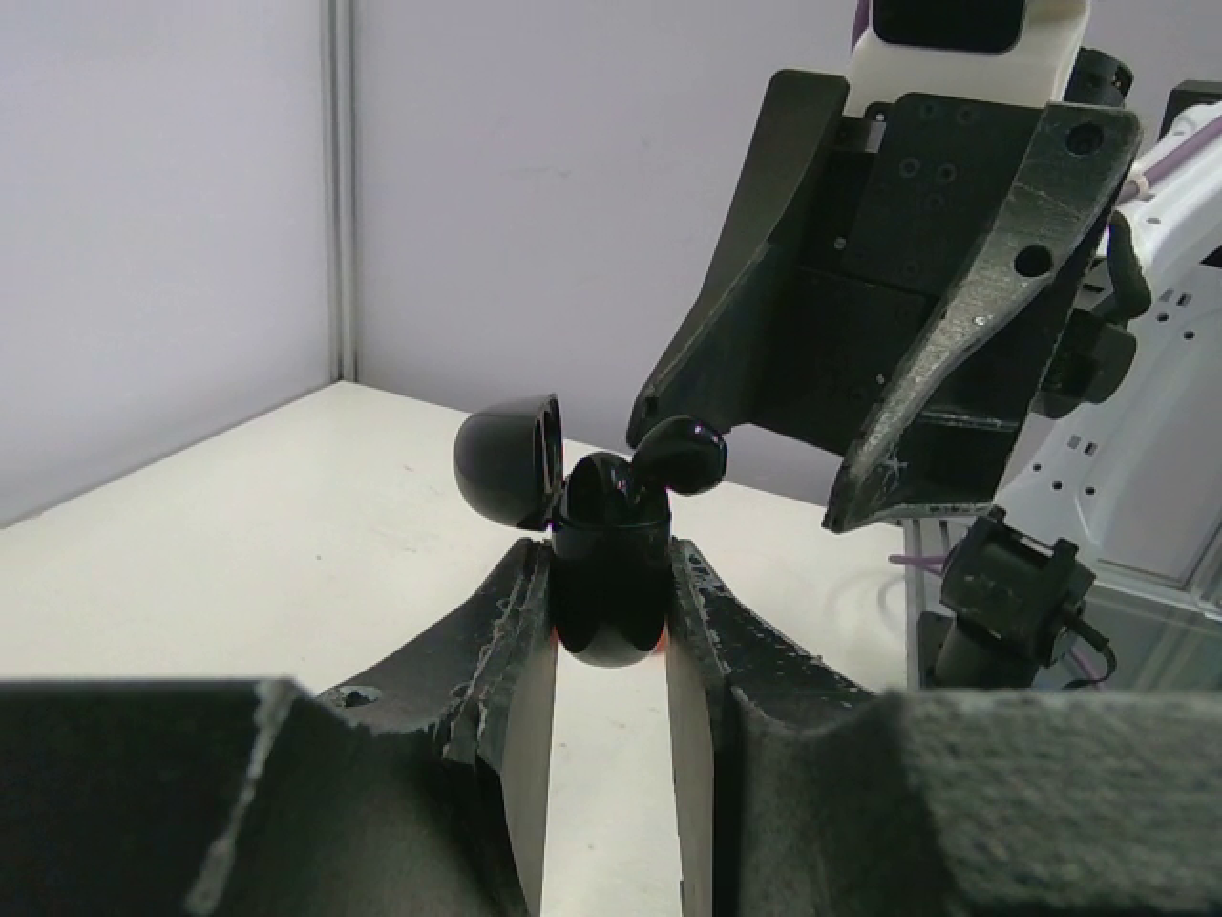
Query: I'd like to know the width of the black earbud at (680, 455).
Result: The span of the black earbud at (680, 455) from edge to edge is 1.7 cm.
Query: For this image, determine the depth of the black earbud at (680, 455).
Result: The black earbud at (680, 455) appears at a camera distance of 14.0 cm.
Query: From this vantage point, how far off is the black charging case at (611, 574)?
Result: Along the camera's viewing axis, the black charging case at (611, 574) is 12.4 cm out.
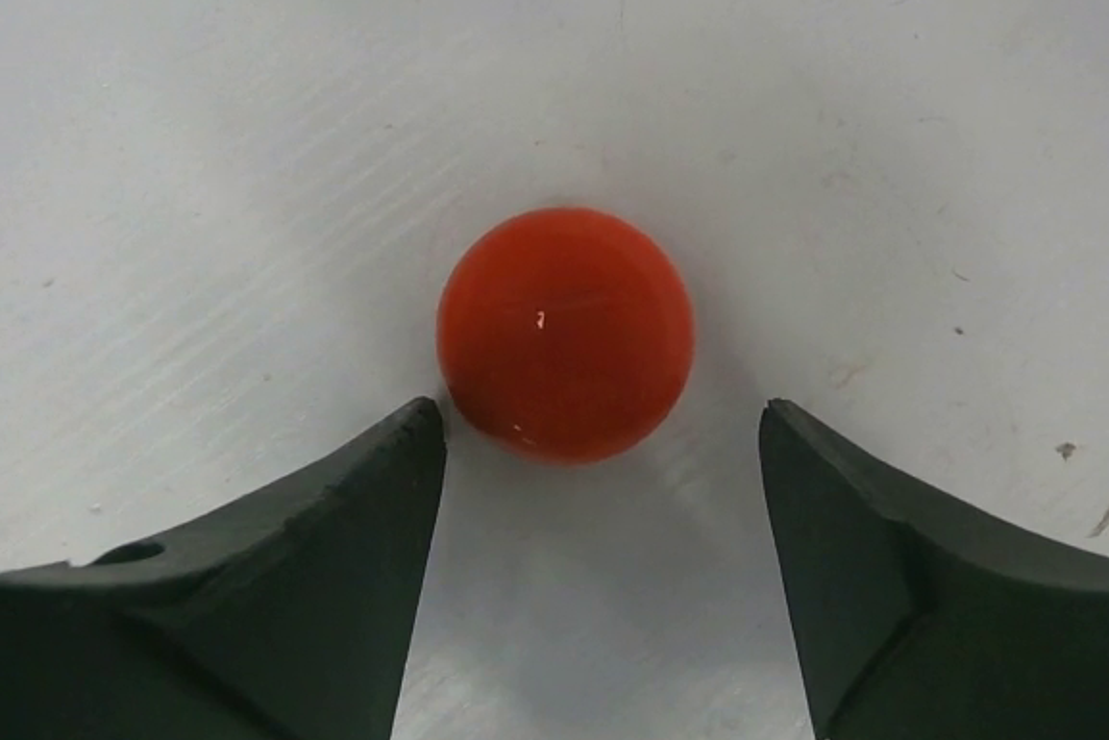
Query: I'd like to know the width of the round red puck-shaped case at (566, 333).
Result: The span of the round red puck-shaped case at (566, 333) from edge to edge is 4.9 cm.
Query: For this image, determine the depth of the round red puck-shaped case at (566, 333).
Result: The round red puck-shaped case at (566, 333) appears at a camera distance of 13.7 cm.
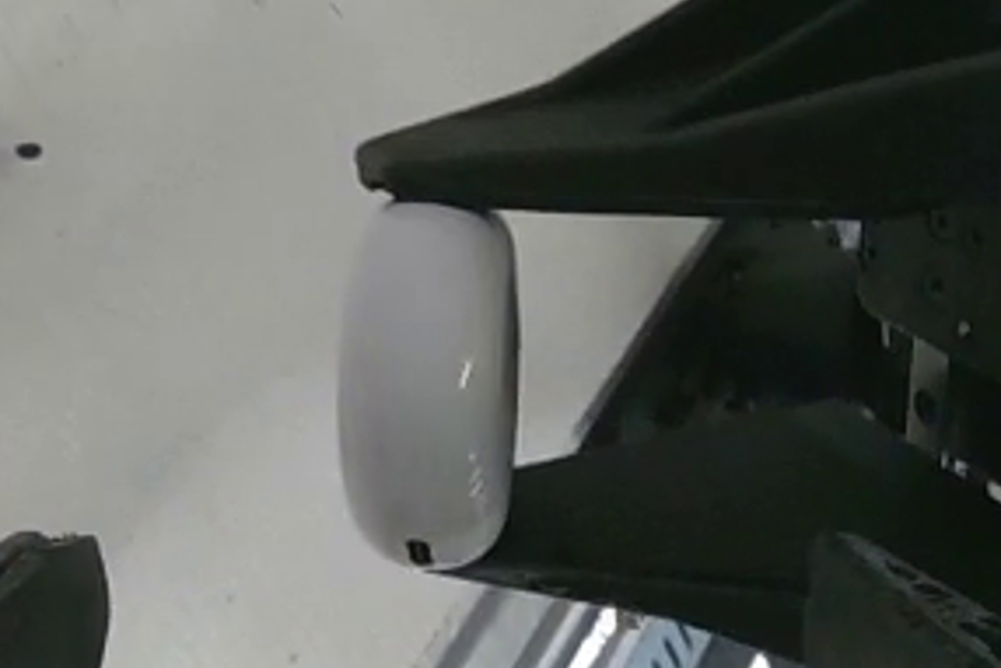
Query: I'd like to know the width of the case at (428, 379).
Result: The span of the case at (428, 379) from edge to edge is 2.2 cm.
Query: For this image, determine the depth of the case at (428, 379).
Result: The case at (428, 379) appears at a camera distance of 16.0 cm.
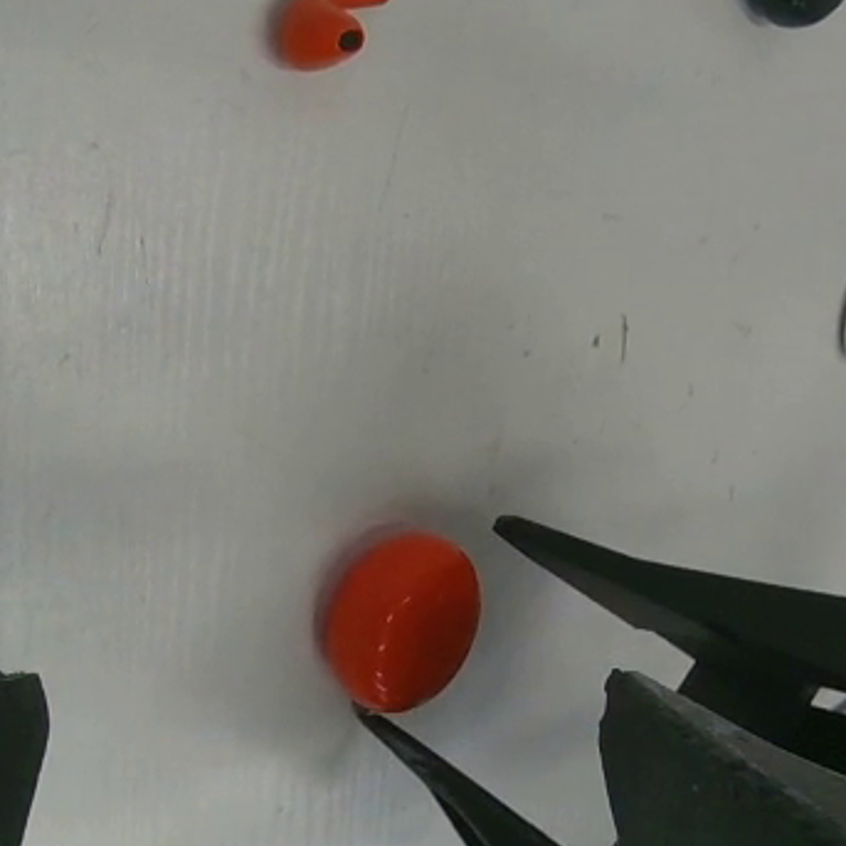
Query: For this image, determine the depth of the case at (400, 620).
Result: The case at (400, 620) appears at a camera distance of 24.9 cm.
